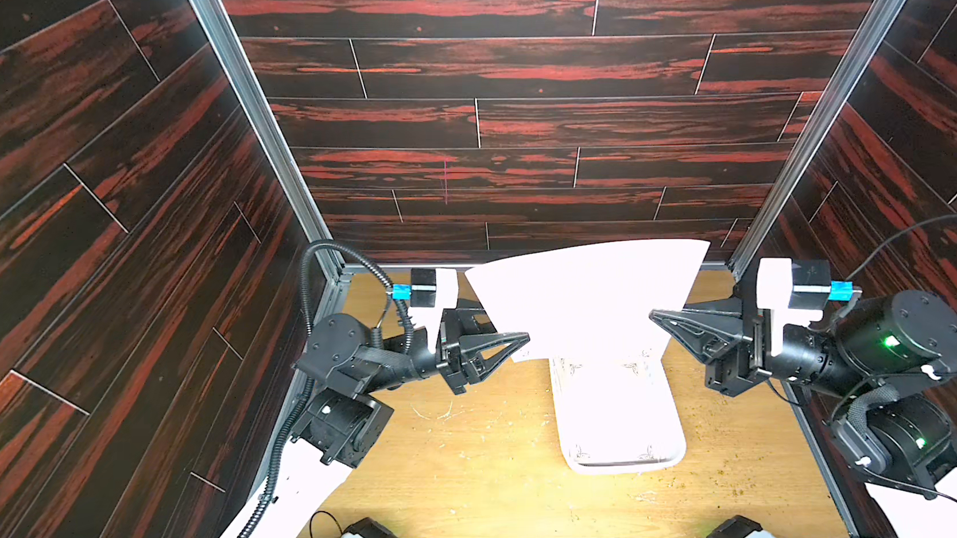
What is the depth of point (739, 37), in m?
0.785
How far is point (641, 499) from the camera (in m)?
0.831
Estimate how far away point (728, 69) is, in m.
0.832
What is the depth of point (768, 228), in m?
1.113
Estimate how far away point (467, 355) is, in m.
0.447
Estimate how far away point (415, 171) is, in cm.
99.9
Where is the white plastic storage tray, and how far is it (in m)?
(619, 414), 0.866 m
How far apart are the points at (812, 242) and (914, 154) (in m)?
0.254
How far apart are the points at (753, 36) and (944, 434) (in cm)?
75.3
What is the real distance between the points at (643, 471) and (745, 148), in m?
0.757
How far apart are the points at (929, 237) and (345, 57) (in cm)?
106.4
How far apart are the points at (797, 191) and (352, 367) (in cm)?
109.0
